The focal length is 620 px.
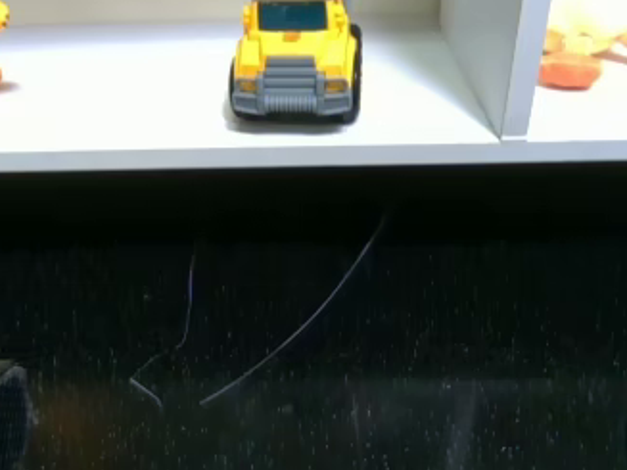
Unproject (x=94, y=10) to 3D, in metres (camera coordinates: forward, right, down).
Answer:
(0.448, -0.162, -0.166)

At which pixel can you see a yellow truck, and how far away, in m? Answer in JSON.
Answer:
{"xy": [300, 35], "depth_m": 0.283}

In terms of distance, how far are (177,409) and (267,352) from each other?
54mm

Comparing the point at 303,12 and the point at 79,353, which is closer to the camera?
the point at 303,12

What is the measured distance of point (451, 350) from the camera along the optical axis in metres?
0.317

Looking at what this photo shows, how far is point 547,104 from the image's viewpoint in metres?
0.319

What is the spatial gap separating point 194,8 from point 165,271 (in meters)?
0.204

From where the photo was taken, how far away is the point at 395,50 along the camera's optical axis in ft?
1.290

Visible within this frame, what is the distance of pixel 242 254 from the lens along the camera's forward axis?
1.261ft

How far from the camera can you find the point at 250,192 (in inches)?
17.41

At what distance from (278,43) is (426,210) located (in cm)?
18.1

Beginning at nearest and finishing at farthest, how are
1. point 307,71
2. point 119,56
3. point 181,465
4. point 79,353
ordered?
point 181,465 < point 307,71 < point 79,353 < point 119,56

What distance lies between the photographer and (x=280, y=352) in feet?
1.035

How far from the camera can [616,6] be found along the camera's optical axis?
334mm

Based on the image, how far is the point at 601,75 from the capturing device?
34.1 cm

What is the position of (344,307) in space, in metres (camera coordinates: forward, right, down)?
(0.343, 0.016, 0.040)

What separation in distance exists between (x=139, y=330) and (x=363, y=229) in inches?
6.16

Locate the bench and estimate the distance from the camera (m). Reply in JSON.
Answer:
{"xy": [301, 350], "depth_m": 0.317}

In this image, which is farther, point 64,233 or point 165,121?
point 64,233
